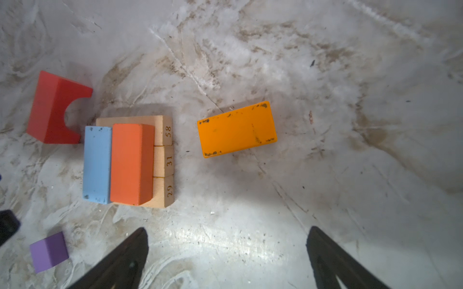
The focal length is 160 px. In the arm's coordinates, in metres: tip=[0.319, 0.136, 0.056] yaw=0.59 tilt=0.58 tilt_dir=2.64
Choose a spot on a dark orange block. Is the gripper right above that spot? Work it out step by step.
Dark orange block: at (132, 152)
Where the gripper would land: (241, 210)
Gap right in the picture ≈ -0.080 m
Gap up in the picture ≈ 0.045 m
Picture right, in the arm's axes = (cos(yaw), sin(yaw)) = (cos(0.59), sin(0.59)) = (0.831, 0.556)
Picture up, in the arm's axes = (-sin(yaw), cos(yaw)) = (-0.556, 0.831)
Move = gap right × picture right + gap up × picture up = -0.080 × (0.831, 0.556) + 0.045 × (-0.556, 0.831) = (-0.091, -0.007) m
Goal = tip + move = (0.319, 0.136) + (-0.091, -0.007) = (0.228, 0.129) m
Length of the move = √((-0.091)² + (-0.007)²) = 0.091 m
Lined up (within 0.02 m)? 0.091 ≥ 0.02, so no
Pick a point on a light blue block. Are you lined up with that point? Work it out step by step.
Light blue block: at (98, 134)
Where the gripper would land: (241, 210)
Gap right in the picture ≈ -0.115 m
Gap up in the picture ≈ 0.059 m
Picture right, in the arm's axes = (cos(yaw), sin(yaw)) = (cos(0.59), sin(0.59)) = (0.831, 0.556)
Picture up, in the arm's axes = (-sin(yaw), cos(yaw)) = (-0.556, 0.831)
Move = gap right × picture right + gap up × picture up = -0.115 × (0.831, 0.556) + 0.059 × (-0.556, 0.831) = (-0.128, -0.015) m
Goal = tip + move = (0.319, 0.136) + (-0.128, -0.015) = (0.191, 0.121) m
Length of the move = √((-0.128)² + (-0.015)²) = 0.129 m
Lined up (within 0.02 m)? 0.129 ≥ 0.02, so no
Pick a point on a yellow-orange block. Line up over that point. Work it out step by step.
Yellow-orange block: at (238, 129)
Where the gripper would land: (241, 210)
Gap right in the picture ≈ 0.002 m
Gap up in the picture ≈ 0.060 m
Picture right, in the arm's axes = (cos(yaw), sin(yaw)) = (cos(0.59), sin(0.59)) = (0.831, 0.556)
Picture up, in the arm's axes = (-sin(yaw), cos(yaw)) = (-0.556, 0.831)
Move = gap right × picture right + gap up × picture up = 0.002 × (0.831, 0.556) + 0.060 × (-0.556, 0.831) = (-0.032, 0.051) m
Goal = tip + move = (0.319, 0.136) + (-0.032, 0.051) = (0.287, 0.187) m
Length of the move = √((-0.032)² + 0.051²) = 0.060 m
Lined up already (within 0.02 m)? 0.060 ≥ 0.02, so no
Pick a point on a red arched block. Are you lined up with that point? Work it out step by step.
Red arched block: at (57, 91)
Where the gripper would land: (241, 210)
Gap right in the picture ≈ -0.164 m
Gap up in the picture ≈ 0.097 m
Picture right, in the arm's axes = (cos(yaw), sin(yaw)) = (cos(0.59), sin(0.59)) = (0.831, 0.556)
Picture up, in the arm's axes = (-sin(yaw), cos(yaw)) = (-0.556, 0.831)
Move = gap right × picture right + gap up × picture up = -0.164 × (0.831, 0.556) + 0.097 × (-0.556, 0.831) = (-0.190, -0.011) m
Goal = tip + move = (0.319, 0.136) + (-0.190, -0.011) = (0.129, 0.125) m
Length of the move = √((-0.190)² + (-0.011)²) = 0.190 m
Lined up (within 0.02 m)? 0.190 ≥ 0.02, so no
